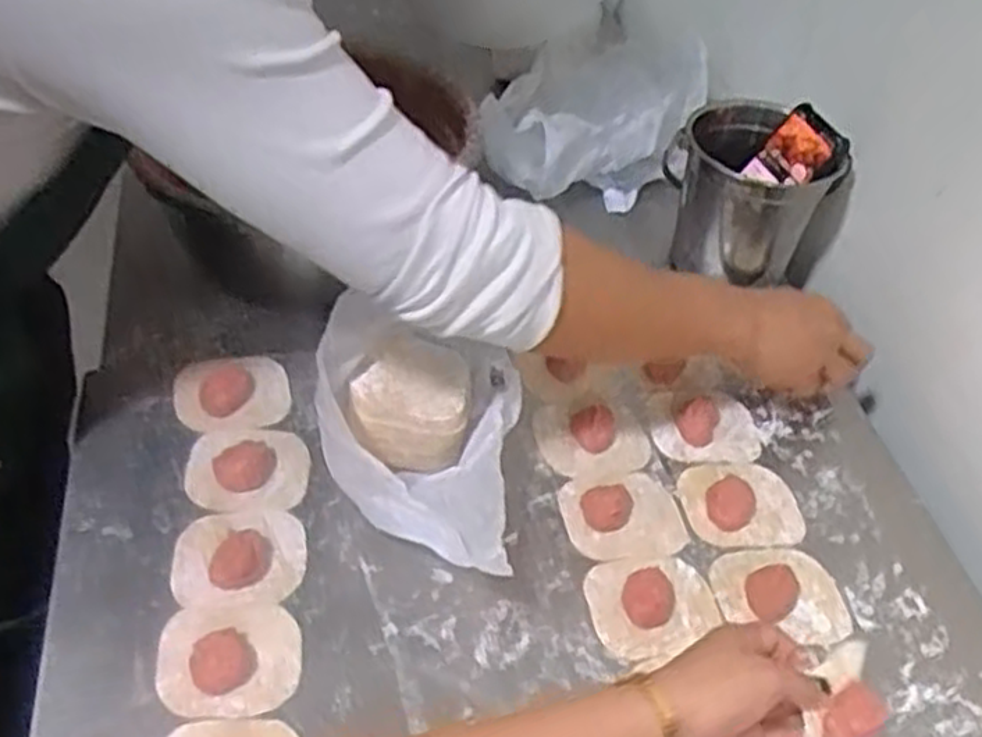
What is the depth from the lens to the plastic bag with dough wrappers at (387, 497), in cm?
64.3
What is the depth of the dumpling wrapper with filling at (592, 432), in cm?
72.8
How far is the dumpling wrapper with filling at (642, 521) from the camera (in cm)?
67.3
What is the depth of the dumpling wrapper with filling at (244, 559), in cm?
62.4
